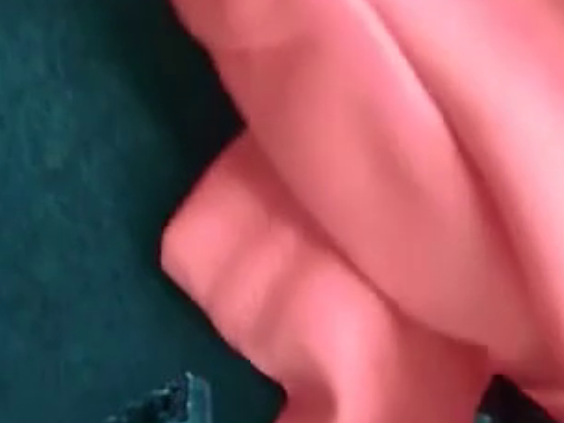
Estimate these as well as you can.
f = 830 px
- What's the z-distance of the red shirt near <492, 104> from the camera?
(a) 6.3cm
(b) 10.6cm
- (b)
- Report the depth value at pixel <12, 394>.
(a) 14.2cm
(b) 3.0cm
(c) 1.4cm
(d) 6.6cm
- (a)
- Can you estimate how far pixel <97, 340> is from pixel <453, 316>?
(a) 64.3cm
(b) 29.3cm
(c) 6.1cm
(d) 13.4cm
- (c)
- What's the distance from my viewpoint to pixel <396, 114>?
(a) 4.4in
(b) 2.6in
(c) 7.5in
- (a)
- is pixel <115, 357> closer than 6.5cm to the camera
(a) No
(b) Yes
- (a)
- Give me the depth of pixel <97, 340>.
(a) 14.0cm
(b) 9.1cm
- (a)
